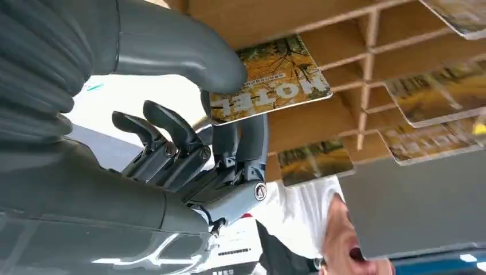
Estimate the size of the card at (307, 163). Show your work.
Actual size ≈ 5.6 cm
Opposite edges: (280, 169), (348, 155)
Size in pixels = √((348 − 280)² + (169 − 155)²) = 69 px
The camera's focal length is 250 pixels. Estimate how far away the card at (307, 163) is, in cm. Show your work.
Distance from the camera = focal length × actual size / size in pixels = 250 × 5.6 / 69 = 20.3 cm
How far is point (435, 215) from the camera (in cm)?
32.5
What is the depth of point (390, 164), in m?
0.369
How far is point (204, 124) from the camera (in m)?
0.440
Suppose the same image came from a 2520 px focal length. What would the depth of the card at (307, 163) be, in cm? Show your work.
Distance from the camera = focal length × actual size / size in pixels = 2520 × 5.6 / 69 = 204.5 cm
